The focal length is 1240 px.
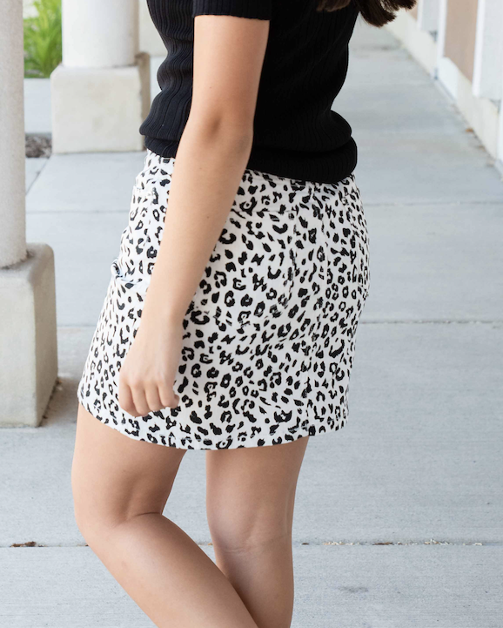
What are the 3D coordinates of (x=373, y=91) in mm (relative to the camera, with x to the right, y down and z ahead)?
(807, -1462, 8106)

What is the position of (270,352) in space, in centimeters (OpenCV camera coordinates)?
(2, 5, 163)

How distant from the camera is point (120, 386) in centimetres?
156

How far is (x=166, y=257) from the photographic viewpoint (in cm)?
149

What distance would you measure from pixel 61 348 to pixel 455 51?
14.2 ft

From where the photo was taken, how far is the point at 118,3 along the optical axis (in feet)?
20.8

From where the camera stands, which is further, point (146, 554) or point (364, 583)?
point (364, 583)

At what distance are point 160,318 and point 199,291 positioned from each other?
3.3 inches

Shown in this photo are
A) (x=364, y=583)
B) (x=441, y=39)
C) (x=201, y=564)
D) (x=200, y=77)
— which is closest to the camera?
(x=200, y=77)

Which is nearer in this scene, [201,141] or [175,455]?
[201,141]

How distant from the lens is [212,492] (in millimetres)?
1754

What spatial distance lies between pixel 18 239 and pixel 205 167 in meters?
1.89

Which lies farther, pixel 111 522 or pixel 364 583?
pixel 364 583

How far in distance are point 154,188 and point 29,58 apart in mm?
7405

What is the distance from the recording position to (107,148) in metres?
6.45

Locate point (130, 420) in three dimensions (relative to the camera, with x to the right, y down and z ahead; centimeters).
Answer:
(-16, 14, 162)

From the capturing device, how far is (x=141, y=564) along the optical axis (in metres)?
1.67

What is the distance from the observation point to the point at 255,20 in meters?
1.40

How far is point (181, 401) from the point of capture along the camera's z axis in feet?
5.24

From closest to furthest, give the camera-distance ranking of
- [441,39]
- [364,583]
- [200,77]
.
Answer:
[200,77] → [364,583] → [441,39]

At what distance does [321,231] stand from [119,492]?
444 mm

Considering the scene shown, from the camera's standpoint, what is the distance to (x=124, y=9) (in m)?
6.36

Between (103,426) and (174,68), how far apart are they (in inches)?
19.3
